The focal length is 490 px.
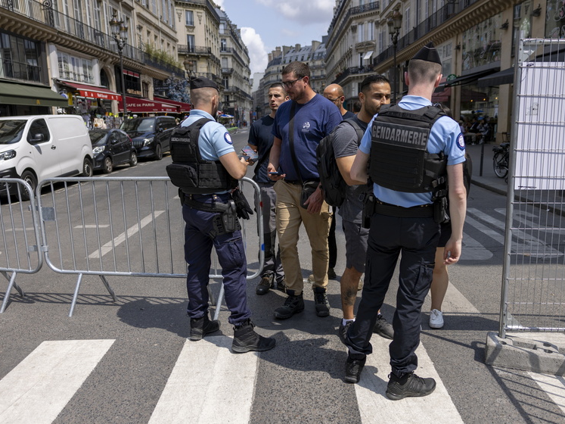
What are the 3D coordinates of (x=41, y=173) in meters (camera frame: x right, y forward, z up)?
(-5.81, 11.93, 0.94)

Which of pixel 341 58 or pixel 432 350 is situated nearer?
pixel 432 350

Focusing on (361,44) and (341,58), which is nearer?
(361,44)

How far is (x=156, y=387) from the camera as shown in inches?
123

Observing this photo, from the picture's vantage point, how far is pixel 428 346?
3648 millimetres

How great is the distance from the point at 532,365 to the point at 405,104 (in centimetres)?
193

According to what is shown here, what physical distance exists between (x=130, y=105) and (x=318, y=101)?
31.8m

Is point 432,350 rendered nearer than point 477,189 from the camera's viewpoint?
Yes

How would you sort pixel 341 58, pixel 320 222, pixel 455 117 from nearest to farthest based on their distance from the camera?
pixel 320 222, pixel 455 117, pixel 341 58

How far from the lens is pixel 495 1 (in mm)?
22118

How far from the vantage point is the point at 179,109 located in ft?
137

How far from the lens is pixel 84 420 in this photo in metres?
2.80

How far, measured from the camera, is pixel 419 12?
3556 centimetres

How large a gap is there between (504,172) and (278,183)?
1053cm

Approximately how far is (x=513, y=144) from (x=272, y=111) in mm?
2593

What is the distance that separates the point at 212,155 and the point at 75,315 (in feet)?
6.97

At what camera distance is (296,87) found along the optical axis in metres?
3.98

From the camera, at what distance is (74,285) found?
17.2 feet

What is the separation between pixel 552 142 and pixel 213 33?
272 ft

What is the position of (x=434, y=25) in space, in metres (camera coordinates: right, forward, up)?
(9.61, 31.20, 11.78)

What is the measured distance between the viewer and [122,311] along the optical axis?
449cm

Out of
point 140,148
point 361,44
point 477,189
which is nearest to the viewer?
point 477,189

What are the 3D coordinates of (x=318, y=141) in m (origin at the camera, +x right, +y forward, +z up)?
(0.29, 4.05, 0.57)
